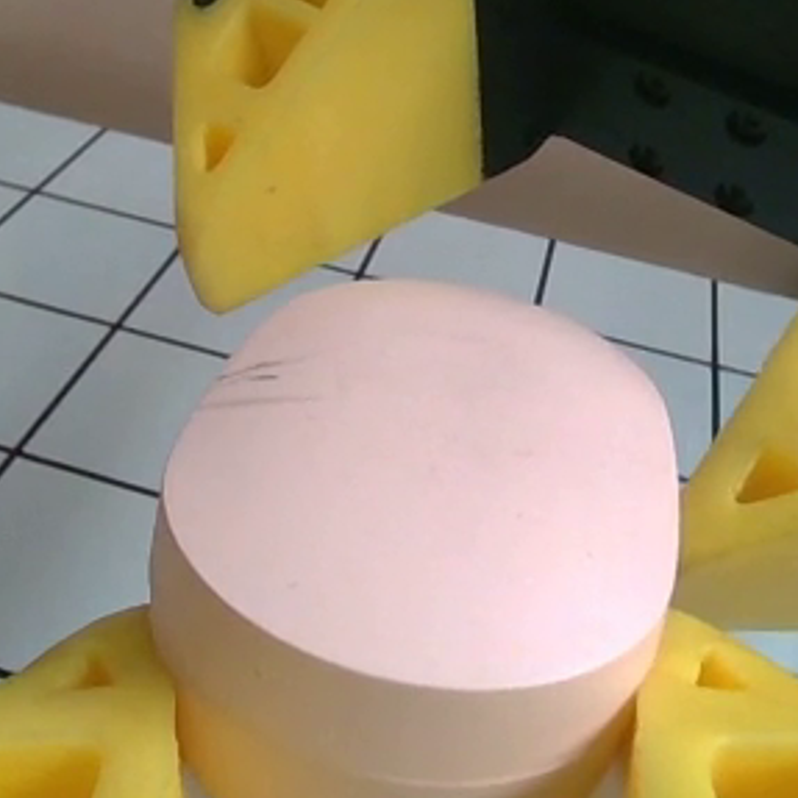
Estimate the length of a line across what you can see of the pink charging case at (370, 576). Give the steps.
Real span ≈ 3.4 cm
Edges: (157, 541), (659, 624)
Span in pixels = sqrt((659 - 157)^2 + (624 - 541)^2) = 509 px
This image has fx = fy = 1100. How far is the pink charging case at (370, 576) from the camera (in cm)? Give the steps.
Distance from the camera = focal length * real span / span in pixels = 1100 * 3.4 / 509 = 7.3 cm
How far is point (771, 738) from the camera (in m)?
0.070
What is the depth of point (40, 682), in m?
0.076
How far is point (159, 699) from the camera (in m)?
0.074
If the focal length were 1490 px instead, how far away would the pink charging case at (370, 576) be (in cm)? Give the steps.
Distance from the camera = focal length * real span / span in pixels = 1490 * 3.4 / 509 = 10.0 cm
